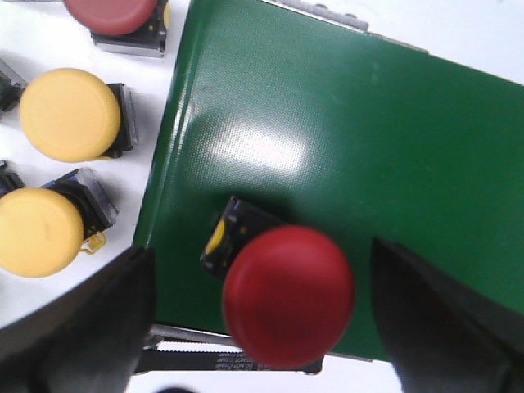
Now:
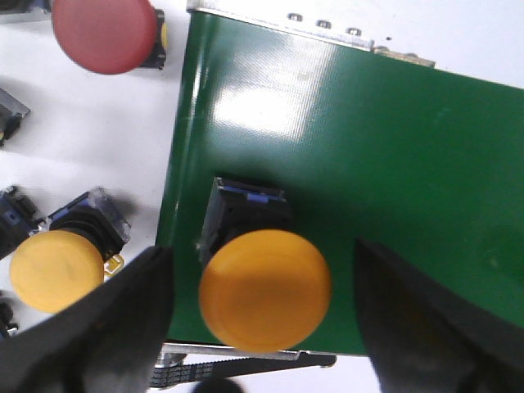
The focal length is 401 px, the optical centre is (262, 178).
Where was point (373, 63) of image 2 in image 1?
[368, 46]
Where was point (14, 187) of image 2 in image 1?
[5, 162]
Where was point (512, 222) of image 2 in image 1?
[507, 220]
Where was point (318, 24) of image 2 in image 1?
[315, 6]
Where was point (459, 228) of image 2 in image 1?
[453, 222]
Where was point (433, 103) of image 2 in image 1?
[426, 90]
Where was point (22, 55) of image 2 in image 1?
[28, 33]
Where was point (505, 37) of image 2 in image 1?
[500, 50]
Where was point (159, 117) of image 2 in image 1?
[156, 103]
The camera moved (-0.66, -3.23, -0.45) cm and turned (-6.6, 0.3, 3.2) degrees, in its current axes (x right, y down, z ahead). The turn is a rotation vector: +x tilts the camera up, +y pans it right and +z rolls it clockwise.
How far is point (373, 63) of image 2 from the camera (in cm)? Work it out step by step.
Match in image 1: (368, 46)
Lens distortion: small
Without the rotation = (368, 46) rotated by (6.6, -0.3, -3.2) degrees = (362, -13)
Disparity in y = -13 - 63 = -76 px
Pixels from centre = -13 - 178 = -191 px
Depth = (focal length * move down - pixels from centre * move ahead) / disparity = (401 * (-3.23) - (-191) * (-0.45)) / (-76) = (-1295.23 - 85.95) / (-76) = -1381.18 / (-76) = 18.2 cm
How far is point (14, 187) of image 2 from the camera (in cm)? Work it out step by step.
Match in image 1: (5, 162)
Lens distortion: small
Without the rotation = (5, 162) rotated by (6.6, -0.3, -3.2) degrees = (-2, 130)
Disparity in y = 130 - 187 = -57 px
Pixels from centre = 130 - 178 = -48 px
Depth = (focal length * move down - pixels from centre * move ahead) / disparity = (401 * (-3.23) - (-48) * (-0.45)) / (-57) = (-1295.23 - 21.6) / (-57) = -1316.83 / (-57) = 23.1 cm
